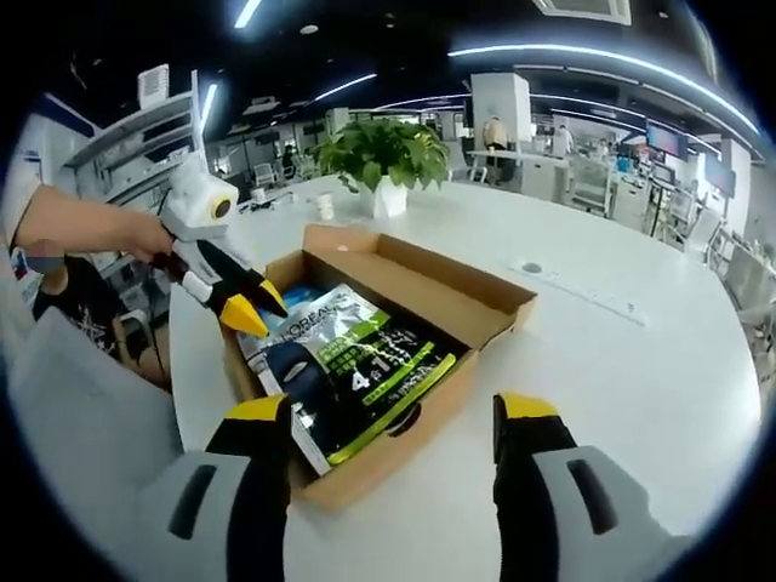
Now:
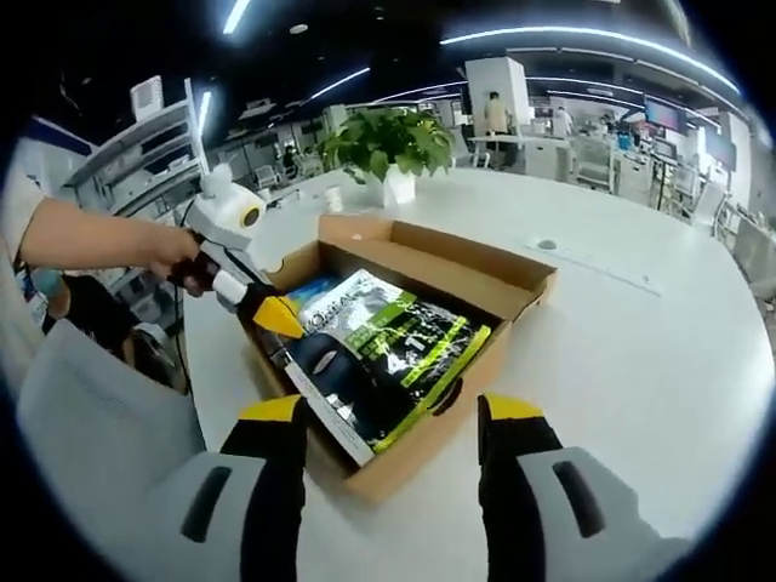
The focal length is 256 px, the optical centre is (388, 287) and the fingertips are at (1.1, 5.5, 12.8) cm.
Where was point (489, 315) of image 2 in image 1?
[457, 342]
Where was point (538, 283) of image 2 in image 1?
[516, 308]
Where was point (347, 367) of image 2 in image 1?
[315, 379]
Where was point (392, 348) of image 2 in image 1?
[358, 366]
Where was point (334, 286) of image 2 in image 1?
[314, 297]
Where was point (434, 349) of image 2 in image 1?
[398, 372]
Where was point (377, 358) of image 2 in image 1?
[343, 373]
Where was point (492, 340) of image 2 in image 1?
[456, 368]
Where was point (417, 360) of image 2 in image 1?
[380, 380]
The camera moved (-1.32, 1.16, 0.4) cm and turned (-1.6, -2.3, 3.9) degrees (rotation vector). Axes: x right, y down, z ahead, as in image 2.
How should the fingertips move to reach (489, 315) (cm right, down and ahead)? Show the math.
Same point in image 1: (457, 342)
Lens distortion: too large to triangulate
Depth by eye: about 18.4 cm
Right of the camera: about 7.7 cm
Down from the camera: about 2.2 cm
From the fingertips = (right, down, depth) - fingertips = (7.7, 2.2, 18.4) - (1.1, 5.5, 12.8) = (6.6, -3.3, 5.6) cm
Between the fingers? no
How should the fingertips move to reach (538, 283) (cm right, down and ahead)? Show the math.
Same point in image 1: (516, 308)
Lens distortion: too large to triangulate
Depth by eye: about 28.3 cm
Right of the camera: about 18.9 cm
Down from the camera: about -0.5 cm
From the fingertips = (right, down, depth) - fingertips = (18.9, -0.5, 28.3) - (1.1, 5.5, 12.8) = (17.8, -6.0, 15.5) cm
Between the fingers? no
